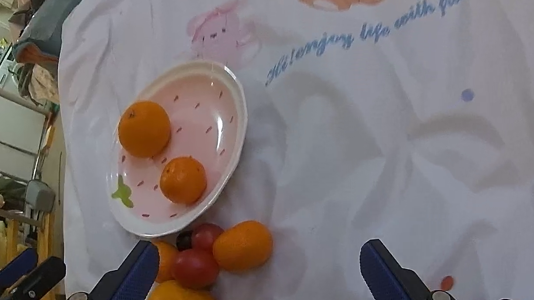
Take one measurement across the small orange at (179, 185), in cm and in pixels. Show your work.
True size: about 4.4 cm
Endpoints: (167, 198), (201, 164)
Size in the image = sqrt((201 - 167)^2 + (198 - 164)^2) = 48 px
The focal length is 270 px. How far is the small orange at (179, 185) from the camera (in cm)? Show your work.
Depth = focal length * true size / size in the image = 270 * 4.4 / 48 = 24.8 cm
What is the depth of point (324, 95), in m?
0.206
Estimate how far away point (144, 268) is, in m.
0.098
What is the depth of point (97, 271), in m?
0.264
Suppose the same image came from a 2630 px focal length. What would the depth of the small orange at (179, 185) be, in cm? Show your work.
Depth = focal length * true size / size in the image = 2630 * 4.4 / 48 = 241.1 cm
